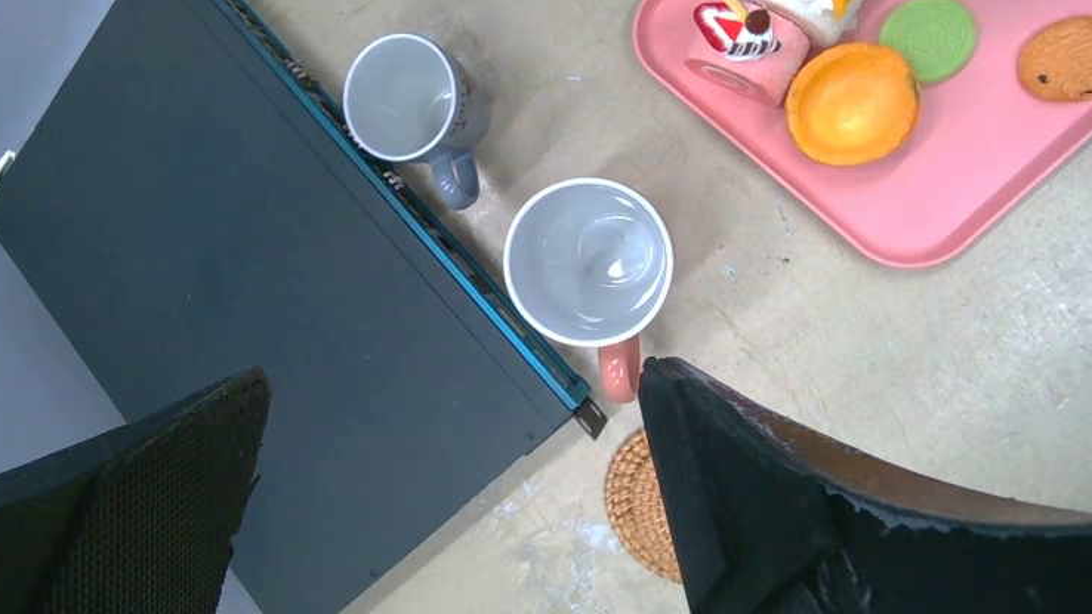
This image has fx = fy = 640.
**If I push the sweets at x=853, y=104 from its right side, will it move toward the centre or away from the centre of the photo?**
toward the centre

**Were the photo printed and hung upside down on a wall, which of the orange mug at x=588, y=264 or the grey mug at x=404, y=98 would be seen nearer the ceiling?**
the orange mug

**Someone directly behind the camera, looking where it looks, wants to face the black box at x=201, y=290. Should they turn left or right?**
left

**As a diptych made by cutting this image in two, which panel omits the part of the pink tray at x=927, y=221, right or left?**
left

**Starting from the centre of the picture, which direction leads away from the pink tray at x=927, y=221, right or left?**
left

